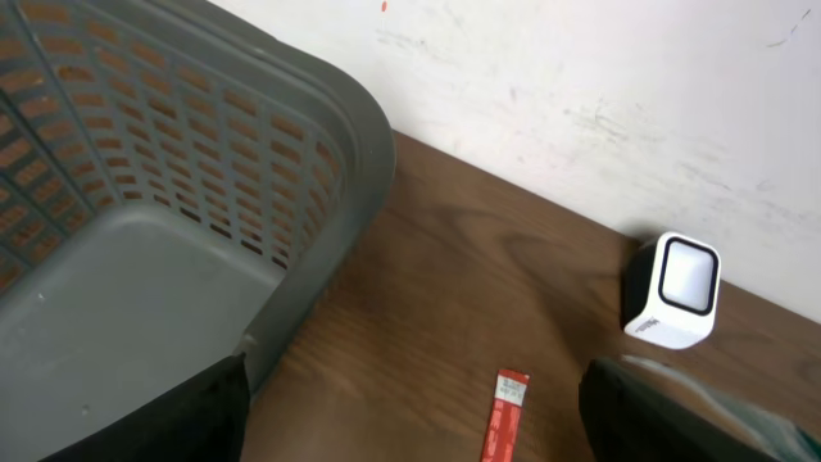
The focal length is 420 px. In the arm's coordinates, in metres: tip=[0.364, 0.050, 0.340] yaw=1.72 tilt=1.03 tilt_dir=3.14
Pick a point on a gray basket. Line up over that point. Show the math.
Gray basket: pixel (198, 155)
Where the gripper would land: (318, 458)
Error right in the image: about -0.131 m
Error up in the image: about 0.203 m
Image right, in the arm's axes = (cos(yaw), sin(yaw)) = (cos(1.72), sin(1.72)) = (-0.149, 0.989)
Image up, in the arm's axes = (-sin(yaw), cos(yaw)) = (-0.989, -0.149)
Move = error right * image right + error up * image up = -0.131 * (-0.149, 0.989) + 0.203 * (-0.989, -0.149) = (-0.181, -0.160) m
Goal = tip + move = (0.364, 0.050) + (-0.181, -0.160) = (0.183, -0.110) m
Length of the move = sqrt((-0.181)^2 + (-0.160)^2) = 0.242 m
Lined up to begin with (within 0.02 m)? 0.242 >= 0.02, so no
